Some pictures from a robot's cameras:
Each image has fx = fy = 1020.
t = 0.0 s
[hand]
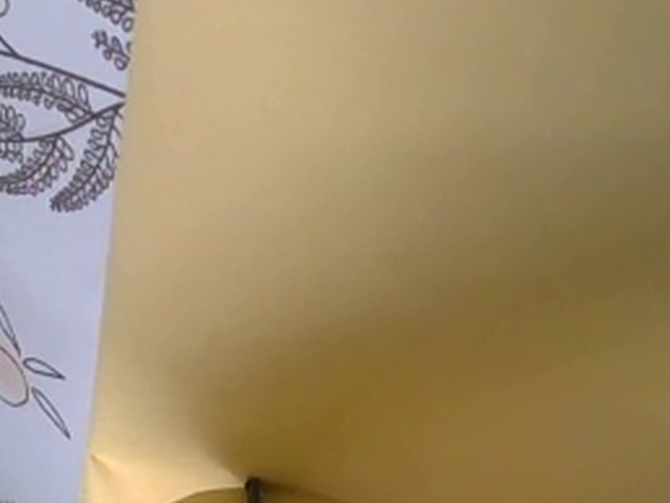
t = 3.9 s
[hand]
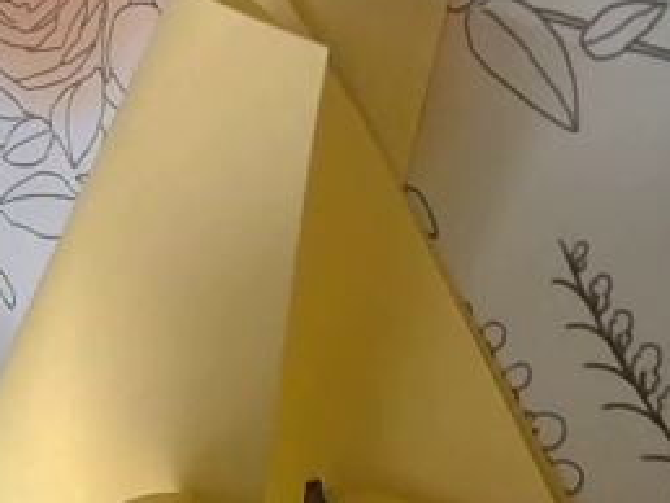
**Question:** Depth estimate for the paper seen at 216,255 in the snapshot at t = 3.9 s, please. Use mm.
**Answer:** 92 mm

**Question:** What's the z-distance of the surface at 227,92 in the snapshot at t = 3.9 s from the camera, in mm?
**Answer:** 89 mm

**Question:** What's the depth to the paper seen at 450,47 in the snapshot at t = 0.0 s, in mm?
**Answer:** 66 mm

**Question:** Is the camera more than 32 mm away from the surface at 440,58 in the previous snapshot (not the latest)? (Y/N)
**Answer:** Y

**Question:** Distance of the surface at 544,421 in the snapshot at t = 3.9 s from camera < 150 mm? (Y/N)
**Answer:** Y

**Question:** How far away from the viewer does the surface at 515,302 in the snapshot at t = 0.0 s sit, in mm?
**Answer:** 69 mm

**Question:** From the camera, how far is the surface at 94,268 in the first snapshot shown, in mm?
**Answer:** 100 mm

